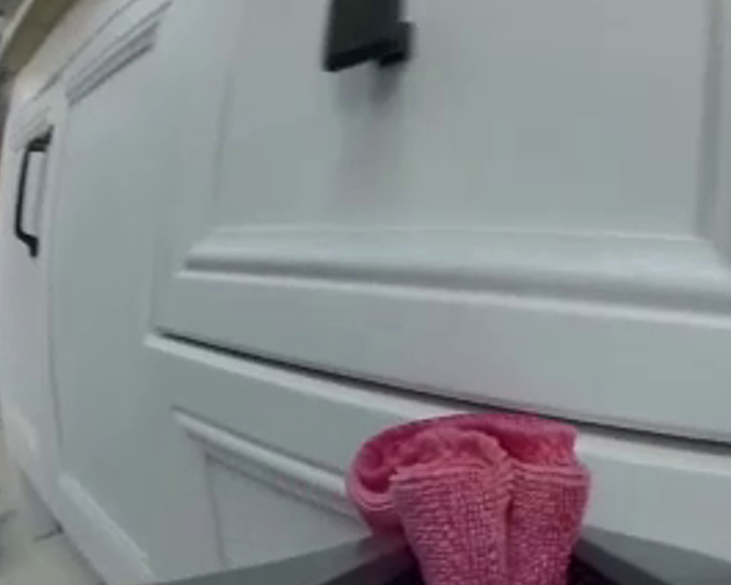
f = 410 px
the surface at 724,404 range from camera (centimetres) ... 7
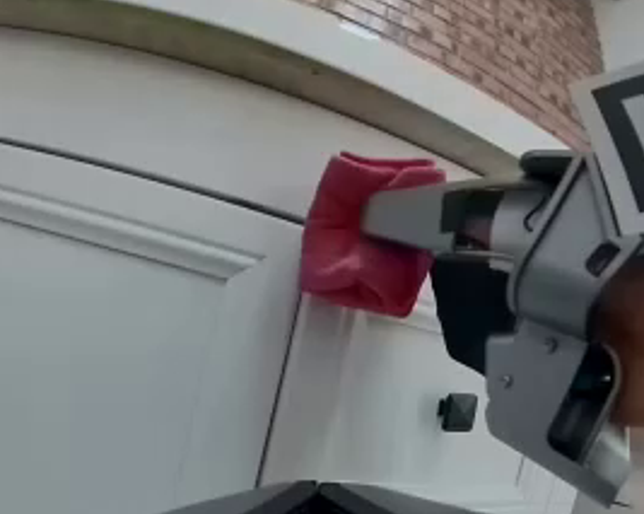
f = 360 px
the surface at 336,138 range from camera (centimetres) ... 27
